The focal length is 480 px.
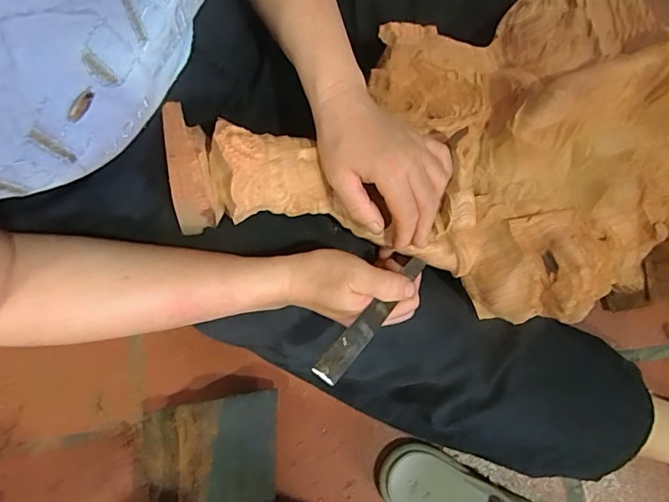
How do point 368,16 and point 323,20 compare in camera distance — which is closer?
point 323,20

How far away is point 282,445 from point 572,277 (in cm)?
38.7

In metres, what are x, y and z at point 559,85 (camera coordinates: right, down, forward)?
(0.197, -0.144, 0.411)

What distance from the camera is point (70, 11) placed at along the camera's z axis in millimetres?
222

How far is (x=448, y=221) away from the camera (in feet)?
1.393

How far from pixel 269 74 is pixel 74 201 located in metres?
0.212

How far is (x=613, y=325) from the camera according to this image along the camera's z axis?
608 millimetres

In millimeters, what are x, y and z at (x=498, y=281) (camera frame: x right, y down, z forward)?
(147, 28, 422)

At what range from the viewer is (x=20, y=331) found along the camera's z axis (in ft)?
1.083

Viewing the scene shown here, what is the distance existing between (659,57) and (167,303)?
1.580 feet

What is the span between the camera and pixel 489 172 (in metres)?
0.450

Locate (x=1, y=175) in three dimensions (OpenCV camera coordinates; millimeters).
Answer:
(-151, -34, 229)

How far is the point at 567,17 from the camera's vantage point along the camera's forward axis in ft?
1.634

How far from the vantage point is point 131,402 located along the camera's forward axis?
2.031ft

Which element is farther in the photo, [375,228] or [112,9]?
[375,228]

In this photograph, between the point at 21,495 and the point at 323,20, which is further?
the point at 21,495

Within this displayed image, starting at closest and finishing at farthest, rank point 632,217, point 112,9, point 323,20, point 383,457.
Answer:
point 112,9 < point 323,20 < point 632,217 < point 383,457

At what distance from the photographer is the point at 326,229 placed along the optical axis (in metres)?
0.467

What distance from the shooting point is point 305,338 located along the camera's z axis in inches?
17.23

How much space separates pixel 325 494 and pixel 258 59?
488 mm

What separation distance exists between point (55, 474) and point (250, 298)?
0.418 metres

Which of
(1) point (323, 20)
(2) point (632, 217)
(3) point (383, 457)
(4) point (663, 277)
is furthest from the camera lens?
(3) point (383, 457)

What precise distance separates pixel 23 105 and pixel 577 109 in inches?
15.62
